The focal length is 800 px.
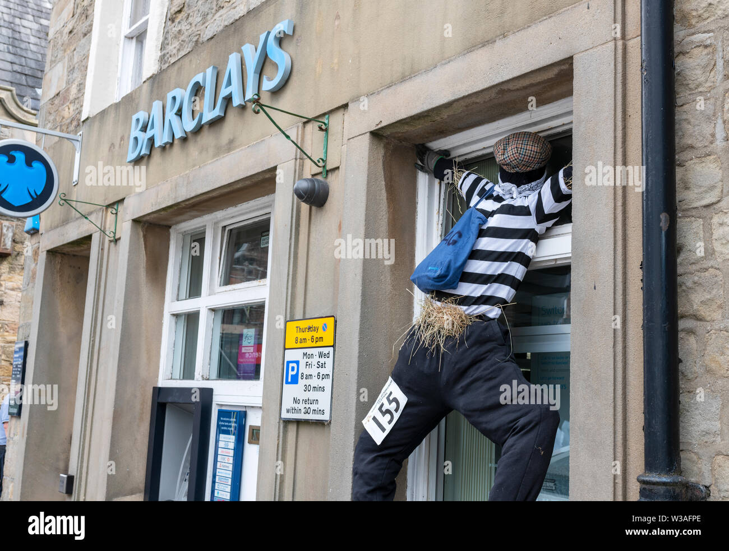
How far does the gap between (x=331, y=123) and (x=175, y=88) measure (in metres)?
1.90

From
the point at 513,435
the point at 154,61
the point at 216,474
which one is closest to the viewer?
the point at 513,435

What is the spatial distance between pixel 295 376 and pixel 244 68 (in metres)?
2.07

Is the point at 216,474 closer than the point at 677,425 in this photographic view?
No

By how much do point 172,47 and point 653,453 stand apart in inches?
189

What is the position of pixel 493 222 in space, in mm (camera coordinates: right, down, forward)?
(557, -228, 3449)

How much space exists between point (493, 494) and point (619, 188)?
125 cm

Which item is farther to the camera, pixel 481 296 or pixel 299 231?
pixel 299 231

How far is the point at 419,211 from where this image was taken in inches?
163

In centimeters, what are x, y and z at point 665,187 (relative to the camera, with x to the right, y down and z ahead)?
(101, -30, 268)

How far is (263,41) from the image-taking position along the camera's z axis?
4.86 metres

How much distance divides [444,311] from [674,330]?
1.07m

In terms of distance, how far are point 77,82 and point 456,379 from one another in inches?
228

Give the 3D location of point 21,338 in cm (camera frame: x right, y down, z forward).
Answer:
(-347, 64, 805)

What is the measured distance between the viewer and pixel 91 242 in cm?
706

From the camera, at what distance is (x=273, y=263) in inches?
180

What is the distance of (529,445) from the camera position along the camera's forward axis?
304 cm

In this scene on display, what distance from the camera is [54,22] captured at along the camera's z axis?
8.48 m

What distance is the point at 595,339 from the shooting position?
9.32ft

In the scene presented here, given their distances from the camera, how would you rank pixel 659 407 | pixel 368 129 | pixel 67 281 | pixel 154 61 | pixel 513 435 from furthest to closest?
pixel 67 281 > pixel 154 61 > pixel 368 129 > pixel 513 435 > pixel 659 407

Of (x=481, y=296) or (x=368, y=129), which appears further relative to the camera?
(x=368, y=129)

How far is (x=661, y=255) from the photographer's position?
2643 mm

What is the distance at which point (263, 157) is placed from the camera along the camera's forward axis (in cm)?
476
